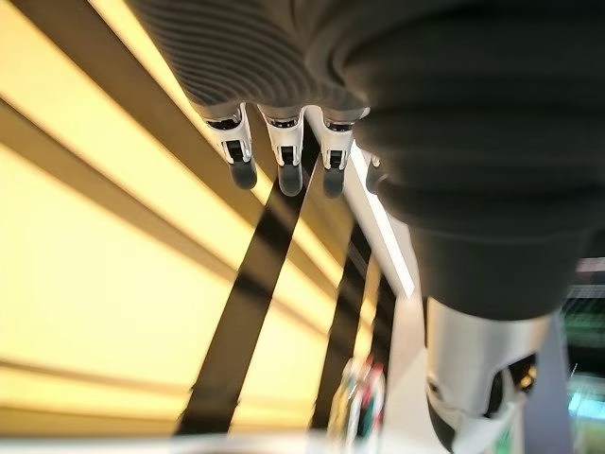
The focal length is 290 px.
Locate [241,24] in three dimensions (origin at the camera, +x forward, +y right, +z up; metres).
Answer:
(0.065, -0.015, 0.047)

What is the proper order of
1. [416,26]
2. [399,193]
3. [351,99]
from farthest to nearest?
[351,99], [399,193], [416,26]

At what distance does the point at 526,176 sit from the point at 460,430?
0.098 m

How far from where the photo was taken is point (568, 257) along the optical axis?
6.7 cm

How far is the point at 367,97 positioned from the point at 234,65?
0.038m

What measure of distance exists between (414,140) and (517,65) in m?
0.018

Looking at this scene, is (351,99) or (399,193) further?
(351,99)

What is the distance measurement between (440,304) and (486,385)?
30 mm

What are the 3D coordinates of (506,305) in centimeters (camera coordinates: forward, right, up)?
(7.5, 4.8, -1.5)

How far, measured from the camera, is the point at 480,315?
0.079 metres

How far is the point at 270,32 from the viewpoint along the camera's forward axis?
0.216 ft

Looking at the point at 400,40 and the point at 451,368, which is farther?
the point at 451,368

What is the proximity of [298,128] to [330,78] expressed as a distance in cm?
9.2

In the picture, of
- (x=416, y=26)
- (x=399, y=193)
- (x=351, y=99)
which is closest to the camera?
(x=416, y=26)

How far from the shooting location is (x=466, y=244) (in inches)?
2.75

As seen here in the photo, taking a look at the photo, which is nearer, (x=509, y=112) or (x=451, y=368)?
(x=509, y=112)

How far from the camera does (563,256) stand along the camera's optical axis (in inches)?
2.60

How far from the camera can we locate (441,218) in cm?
6.5

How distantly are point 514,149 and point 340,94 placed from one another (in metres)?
0.052

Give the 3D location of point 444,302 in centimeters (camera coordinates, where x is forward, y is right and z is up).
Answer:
(8.4, 3.7, -1.6)

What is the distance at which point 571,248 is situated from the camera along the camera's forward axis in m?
0.065

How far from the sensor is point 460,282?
76 millimetres

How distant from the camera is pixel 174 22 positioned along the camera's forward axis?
0.221ft
